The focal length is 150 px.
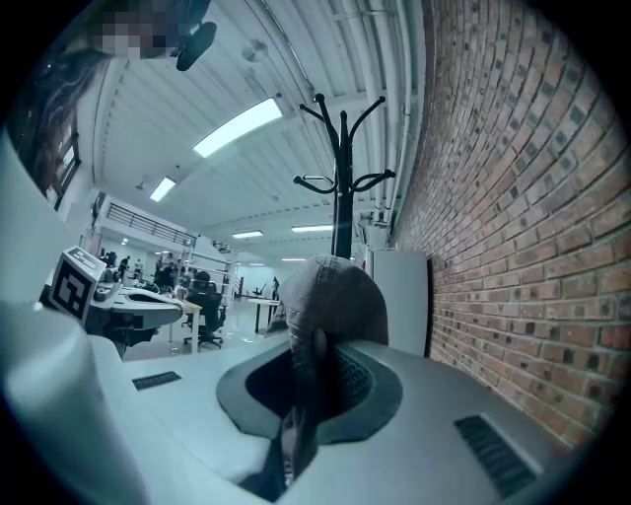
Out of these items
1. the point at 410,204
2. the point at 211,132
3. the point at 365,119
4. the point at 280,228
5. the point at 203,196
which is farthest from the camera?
the point at 280,228

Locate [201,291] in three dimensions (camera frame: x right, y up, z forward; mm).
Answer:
(-1509, -509, 1651)

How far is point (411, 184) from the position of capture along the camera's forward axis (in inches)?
68.17

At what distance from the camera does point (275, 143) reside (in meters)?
1.771

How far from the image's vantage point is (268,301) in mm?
3461

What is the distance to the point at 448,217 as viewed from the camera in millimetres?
858

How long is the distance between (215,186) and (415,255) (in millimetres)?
3542

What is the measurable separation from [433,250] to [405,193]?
1.388 m

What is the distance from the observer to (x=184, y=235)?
3917 millimetres

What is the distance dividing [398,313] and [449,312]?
40.0 centimetres

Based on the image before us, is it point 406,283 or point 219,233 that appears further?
point 219,233

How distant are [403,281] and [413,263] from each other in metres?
0.187

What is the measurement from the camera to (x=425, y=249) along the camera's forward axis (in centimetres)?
133.9

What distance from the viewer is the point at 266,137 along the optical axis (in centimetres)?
146.1

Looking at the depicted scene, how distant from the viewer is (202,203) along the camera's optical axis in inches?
121.68

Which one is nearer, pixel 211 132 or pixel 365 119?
pixel 211 132

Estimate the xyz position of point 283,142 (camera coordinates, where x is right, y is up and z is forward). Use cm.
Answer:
(-45.0, 153.2, 176.1)

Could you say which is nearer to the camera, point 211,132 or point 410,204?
point 211,132

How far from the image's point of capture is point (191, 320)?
1.467 meters

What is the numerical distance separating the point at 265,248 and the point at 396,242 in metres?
3.543

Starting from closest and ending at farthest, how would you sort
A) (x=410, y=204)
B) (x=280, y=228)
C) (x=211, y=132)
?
(x=211, y=132), (x=410, y=204), (x=280, y=228)

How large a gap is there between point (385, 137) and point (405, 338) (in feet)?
6.530

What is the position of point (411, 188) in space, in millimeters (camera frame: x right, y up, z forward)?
(1330, 893, 1767)
